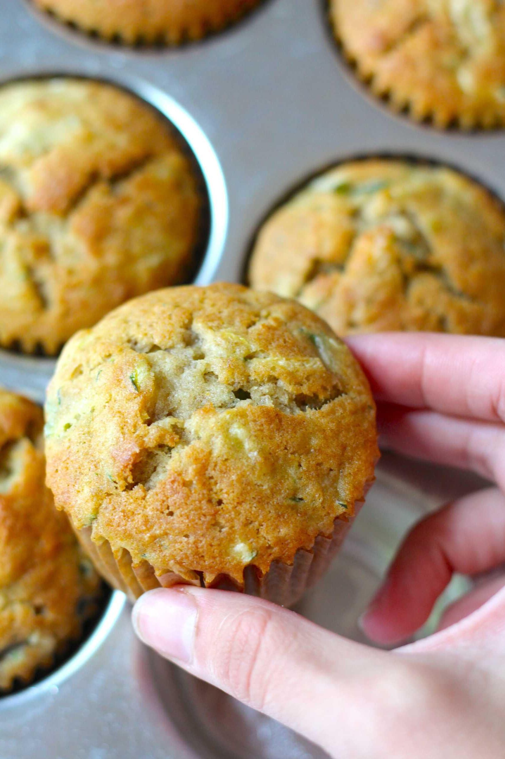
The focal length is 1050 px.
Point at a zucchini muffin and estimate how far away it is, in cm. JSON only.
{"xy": [210, 441], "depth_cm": 21.3}
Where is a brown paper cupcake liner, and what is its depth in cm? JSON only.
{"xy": [255, 584], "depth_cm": 22.8}
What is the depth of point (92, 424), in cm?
22.0
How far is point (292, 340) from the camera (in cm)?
23.1
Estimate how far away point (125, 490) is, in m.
0.215
